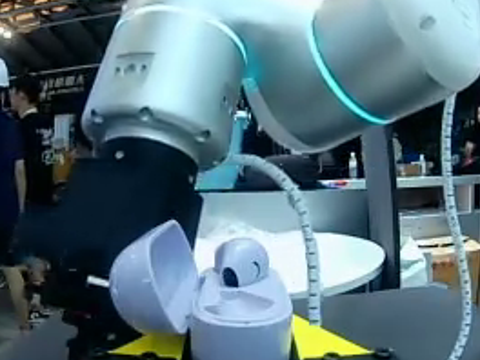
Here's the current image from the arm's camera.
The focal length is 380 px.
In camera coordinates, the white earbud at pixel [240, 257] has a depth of 10.1 cm.
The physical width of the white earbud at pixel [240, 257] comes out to 1.4 cm.
